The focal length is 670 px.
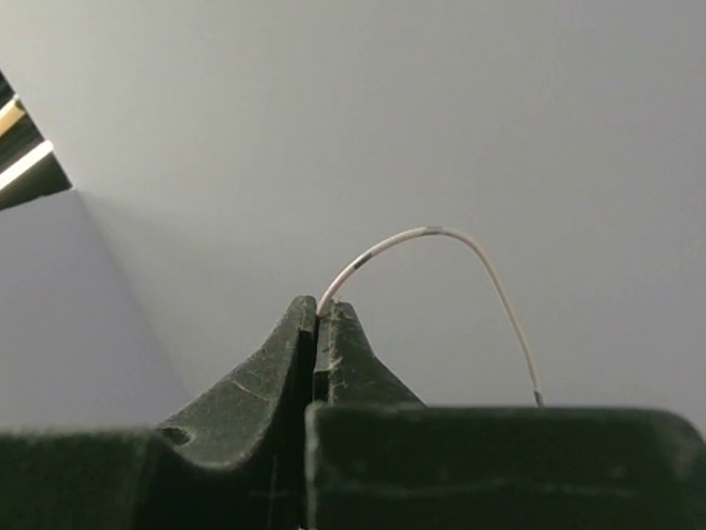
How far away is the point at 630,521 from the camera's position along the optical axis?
0.031 metres

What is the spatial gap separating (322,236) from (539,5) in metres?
0.338

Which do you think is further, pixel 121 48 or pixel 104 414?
pixel 104 414

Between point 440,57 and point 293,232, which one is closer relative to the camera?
point 440,57

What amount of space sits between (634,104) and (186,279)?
23.51 inches

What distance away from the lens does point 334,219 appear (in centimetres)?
74.0

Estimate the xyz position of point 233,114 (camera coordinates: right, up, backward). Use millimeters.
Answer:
(-138, 174, -757)

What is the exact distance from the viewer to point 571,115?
577 millimetres

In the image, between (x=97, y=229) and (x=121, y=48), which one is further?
(x=97, y=229)

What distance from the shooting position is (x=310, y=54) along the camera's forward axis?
67.9cm

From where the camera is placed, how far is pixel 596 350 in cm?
65.0

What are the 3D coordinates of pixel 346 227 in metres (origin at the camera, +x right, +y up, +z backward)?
(-0.007, 0.042, -0.736)

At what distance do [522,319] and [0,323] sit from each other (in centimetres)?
64.1

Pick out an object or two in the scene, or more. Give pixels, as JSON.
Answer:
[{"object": "white cable", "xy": [409, 235]}]

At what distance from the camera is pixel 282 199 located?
767mm

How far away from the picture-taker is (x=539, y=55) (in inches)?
22.48

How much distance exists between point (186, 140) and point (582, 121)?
1.537 feet

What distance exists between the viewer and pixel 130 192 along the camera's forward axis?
889 mm
